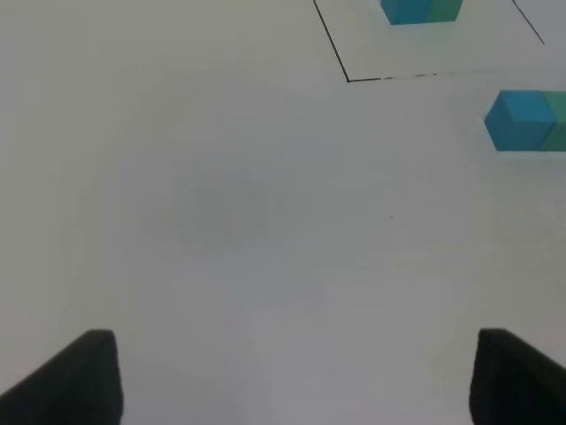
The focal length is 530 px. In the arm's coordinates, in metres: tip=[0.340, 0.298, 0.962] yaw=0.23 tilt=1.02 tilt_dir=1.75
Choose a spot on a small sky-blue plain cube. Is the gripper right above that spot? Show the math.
Small sky-blue plain cube: at (519, 121)
Where the gripper would land: below the picture
Offset right in the picture ≈ 0.222 m
Offset up in the picture ≈ 0.295 m
Picture right, in the arm's axes = (cos(yaw), sin(yaw)) = (cos(0.23), sin(0.23)) = (0.974, 0.228)
Picture up, in the arm's axes = (-sin(yaw), cos(yaw)) = (-0.228, 0.974)
Move = offset right × picture right + offset up × picture up = 0.222 × (0.974, 0.228) + 0.295 × (-0.228, 0.974) = (0.149, 0.338) m
Goal = tip + move = (0.340, 0.298) + (0.149, 0.338) = (0.489, 0.636) m
Length of the move = √(0.149² + 0.338²) = 0.369 m
Lined up (within 0.02 m)? 0.369 ≥ 0.02, so no
